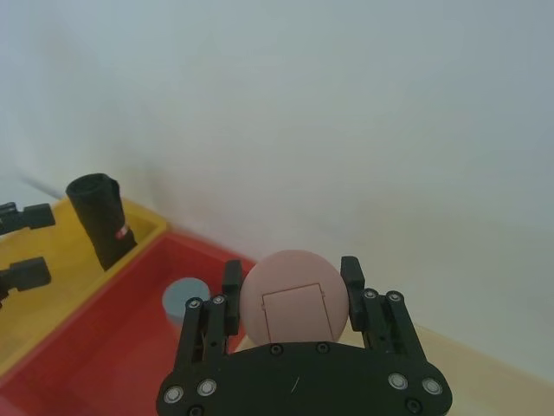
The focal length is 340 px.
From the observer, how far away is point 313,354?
10.9 cm

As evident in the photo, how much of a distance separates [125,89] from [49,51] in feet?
0.398

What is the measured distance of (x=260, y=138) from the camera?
321mm

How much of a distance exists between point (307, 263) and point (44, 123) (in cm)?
54.1

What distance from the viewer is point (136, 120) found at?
1.307 feet

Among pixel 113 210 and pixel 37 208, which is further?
pixel 113 210

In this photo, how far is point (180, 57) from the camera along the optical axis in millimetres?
314

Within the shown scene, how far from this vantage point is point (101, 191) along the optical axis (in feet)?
1.227

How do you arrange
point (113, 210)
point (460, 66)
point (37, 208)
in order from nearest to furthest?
point (460, 66)
point (37, 208)
point (113, 210)

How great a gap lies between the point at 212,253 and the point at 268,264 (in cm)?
29.5

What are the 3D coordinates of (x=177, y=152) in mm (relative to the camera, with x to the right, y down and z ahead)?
(-117, -64, 396)

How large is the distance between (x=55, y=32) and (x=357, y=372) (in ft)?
1.517

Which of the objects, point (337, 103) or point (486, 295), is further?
point (486, 295)

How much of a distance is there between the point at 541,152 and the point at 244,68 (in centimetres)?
22.3

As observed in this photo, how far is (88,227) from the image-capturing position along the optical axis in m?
0.394

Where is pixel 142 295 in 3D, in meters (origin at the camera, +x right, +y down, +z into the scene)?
(-0.176, 0.113, 0.438)

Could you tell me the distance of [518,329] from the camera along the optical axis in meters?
0.293

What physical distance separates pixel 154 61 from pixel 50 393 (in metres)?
0.355

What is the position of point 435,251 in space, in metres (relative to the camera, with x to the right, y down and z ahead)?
(0.136, 0.038, 0.293)

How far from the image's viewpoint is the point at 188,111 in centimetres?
34.9

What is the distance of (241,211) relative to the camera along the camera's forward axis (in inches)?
15.72

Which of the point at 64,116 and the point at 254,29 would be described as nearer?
the point at 254,29

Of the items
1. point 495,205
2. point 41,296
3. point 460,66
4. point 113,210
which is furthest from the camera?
point 41,296
